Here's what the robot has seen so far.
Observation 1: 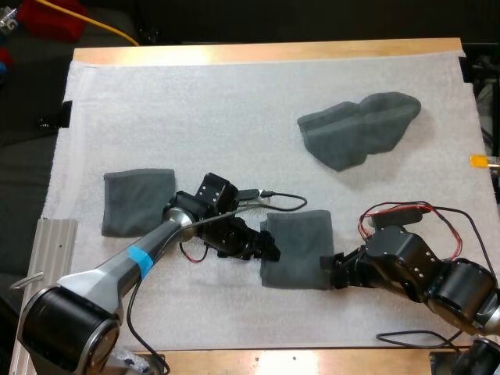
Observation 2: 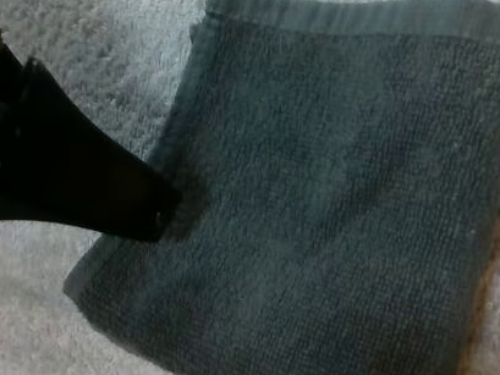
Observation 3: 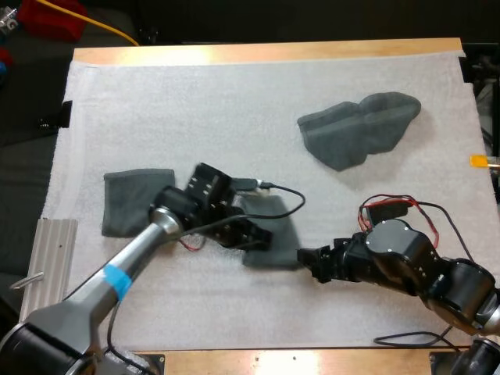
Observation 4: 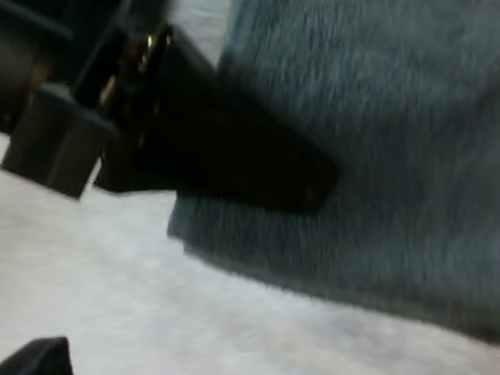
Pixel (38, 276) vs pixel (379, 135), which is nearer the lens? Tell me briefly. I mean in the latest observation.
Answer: Closer: pixel (379, 135)
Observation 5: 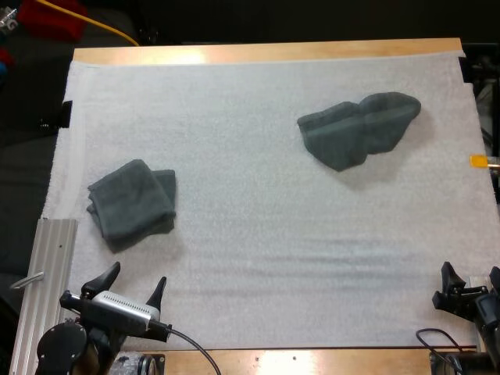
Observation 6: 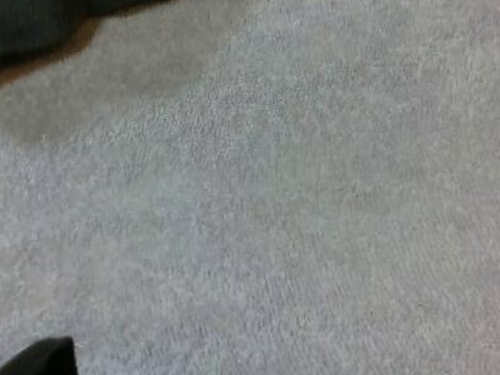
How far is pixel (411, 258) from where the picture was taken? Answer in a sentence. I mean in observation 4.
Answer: The camera is 30.9 cm from pixel (411, 258).
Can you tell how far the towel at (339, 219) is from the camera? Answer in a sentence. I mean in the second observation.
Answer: The camera is 24.4 cm from the towel at (339, 219).
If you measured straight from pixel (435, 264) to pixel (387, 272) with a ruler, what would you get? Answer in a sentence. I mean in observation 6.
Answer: My estimate is 1.8 cm.
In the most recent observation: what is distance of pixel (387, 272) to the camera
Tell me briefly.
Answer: Approximately 26.4 cm.
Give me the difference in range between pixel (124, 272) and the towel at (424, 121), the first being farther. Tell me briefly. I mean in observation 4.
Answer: Approximately 12.8 cm.
